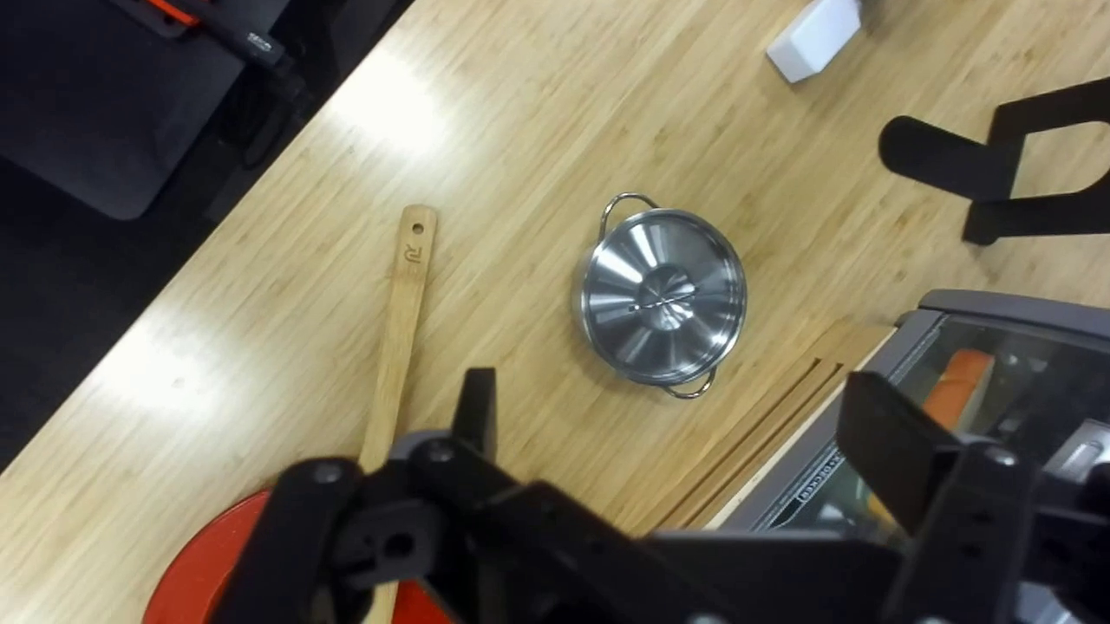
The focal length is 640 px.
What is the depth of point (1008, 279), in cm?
57.5
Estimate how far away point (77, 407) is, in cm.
40.3
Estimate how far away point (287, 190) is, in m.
0.419
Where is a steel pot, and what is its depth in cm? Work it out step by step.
Position in the image: (661, 293)
Edge pixels: (629, 379), (693, 215)
Span in pixels = sqrt((693 - 629)^2 + (379 - 215)^2) = 176 px
Actual span ≈ 12.0 cm
Depth = focal length * actual span / span in pixels = 640 * 12.0 / 176 = 43.6 cm
